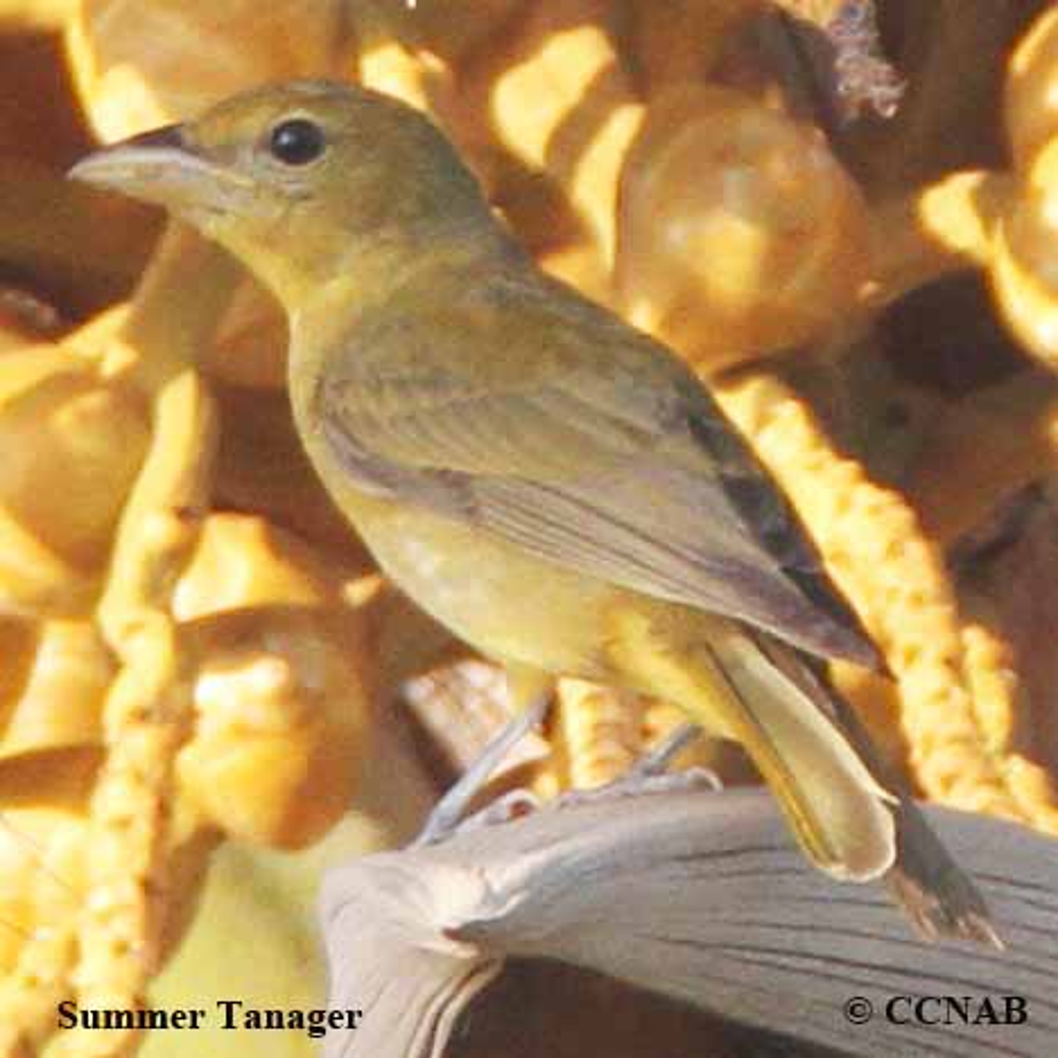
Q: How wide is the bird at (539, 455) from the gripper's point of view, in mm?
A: I'd say 49mm.
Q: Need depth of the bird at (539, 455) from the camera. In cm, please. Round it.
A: About 70cm from the camera.
